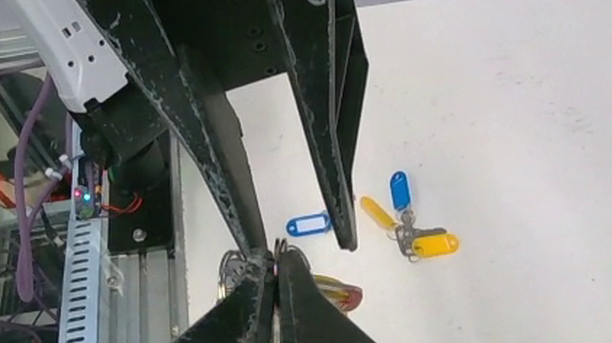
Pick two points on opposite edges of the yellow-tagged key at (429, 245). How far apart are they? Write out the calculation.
Real span ≈ 4.7 cm
Opposite edges: (412, 248), (458, 242)
Span in pixels = sqrt((458 - 412)^2 + (248 - 242)^2) = 46 px
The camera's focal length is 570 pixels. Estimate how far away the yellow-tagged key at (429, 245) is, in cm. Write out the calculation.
Distance = focal length * real span / span in pixels = 570 * 4.7 / 46 = 58.2 cm
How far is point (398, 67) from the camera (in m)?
0.728
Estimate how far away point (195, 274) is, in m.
0.576
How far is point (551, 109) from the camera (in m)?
0.673
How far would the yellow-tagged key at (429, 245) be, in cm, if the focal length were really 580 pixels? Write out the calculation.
Distance = focal length * real span / span in pixels = 580 * 4.7 / 46 = 59.3 cm
